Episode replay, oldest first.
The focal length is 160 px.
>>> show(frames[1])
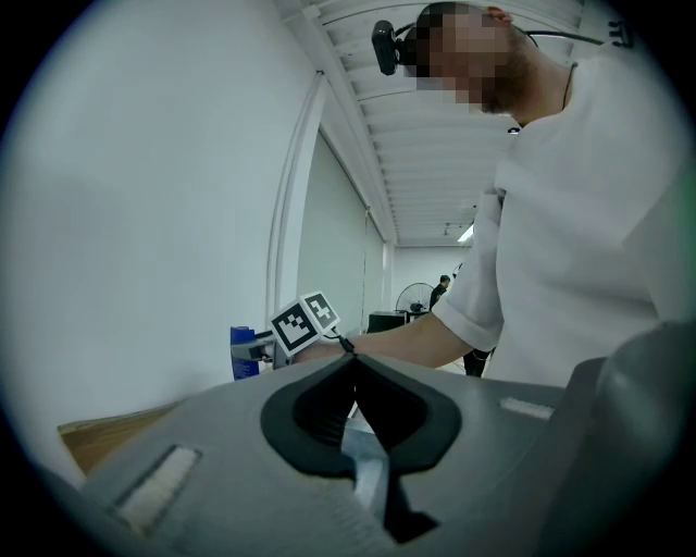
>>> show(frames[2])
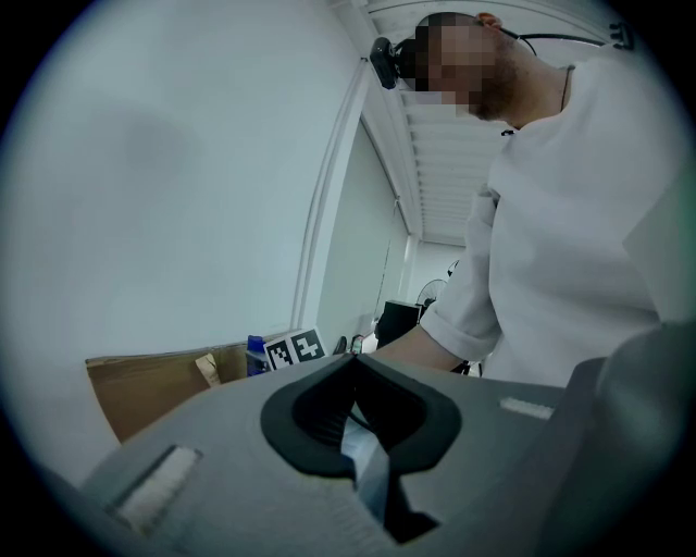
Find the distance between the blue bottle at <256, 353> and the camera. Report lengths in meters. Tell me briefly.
Roughly 0.31 m from the viewpoint.

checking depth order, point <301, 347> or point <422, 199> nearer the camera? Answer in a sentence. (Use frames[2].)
Point <301, 347> sits closer.

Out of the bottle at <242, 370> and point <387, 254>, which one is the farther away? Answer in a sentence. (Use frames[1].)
Point <387, 254>, it's more distant.

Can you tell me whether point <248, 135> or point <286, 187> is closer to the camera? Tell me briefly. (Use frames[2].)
Closer: point <248, 135>

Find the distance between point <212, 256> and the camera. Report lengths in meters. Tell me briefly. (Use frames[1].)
Roughly 0.36 m from the viewpoint.

